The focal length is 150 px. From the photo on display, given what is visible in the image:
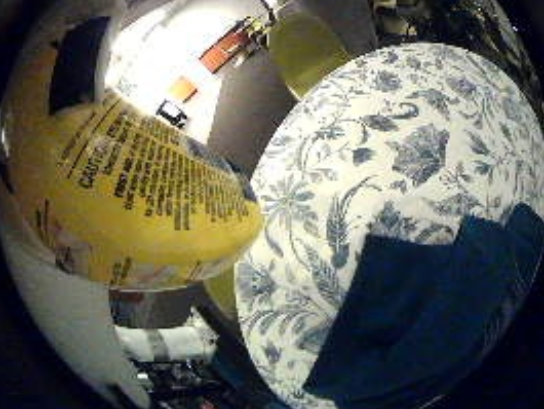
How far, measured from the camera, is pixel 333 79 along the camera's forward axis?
28.4 cm

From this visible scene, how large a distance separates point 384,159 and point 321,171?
0.347 ft

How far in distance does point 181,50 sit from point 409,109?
198.05 inches

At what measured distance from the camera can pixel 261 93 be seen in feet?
6.169

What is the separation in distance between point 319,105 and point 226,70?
195.19 inches

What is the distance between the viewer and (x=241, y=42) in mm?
2820

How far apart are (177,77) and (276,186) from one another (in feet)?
16.215

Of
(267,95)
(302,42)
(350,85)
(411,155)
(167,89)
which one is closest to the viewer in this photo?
(411,155)

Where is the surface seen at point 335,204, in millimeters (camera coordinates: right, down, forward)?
(97, 2, 228)

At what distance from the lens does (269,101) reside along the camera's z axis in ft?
5.638

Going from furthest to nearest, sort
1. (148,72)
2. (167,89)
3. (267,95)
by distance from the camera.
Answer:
(167,89) > (148,72) > (267,95)

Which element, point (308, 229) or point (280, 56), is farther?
point (280, 56)

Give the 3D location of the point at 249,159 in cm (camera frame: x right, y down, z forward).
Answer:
(-24.4, -47.9, 160.4)

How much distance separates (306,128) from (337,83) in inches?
5.87

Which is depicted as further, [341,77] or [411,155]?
[341,77]

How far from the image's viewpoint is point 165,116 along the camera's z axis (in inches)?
122.76

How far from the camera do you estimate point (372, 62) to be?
236 millimetres

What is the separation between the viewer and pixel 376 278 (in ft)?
0.559

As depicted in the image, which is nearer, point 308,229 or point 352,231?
point 352,231

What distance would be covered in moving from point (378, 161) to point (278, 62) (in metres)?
0.944

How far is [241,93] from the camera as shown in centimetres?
223.6

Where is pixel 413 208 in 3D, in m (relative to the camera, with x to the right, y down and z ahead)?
(0.190, 0.015, 0.164)

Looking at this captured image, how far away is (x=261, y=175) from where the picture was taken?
1.063 feet
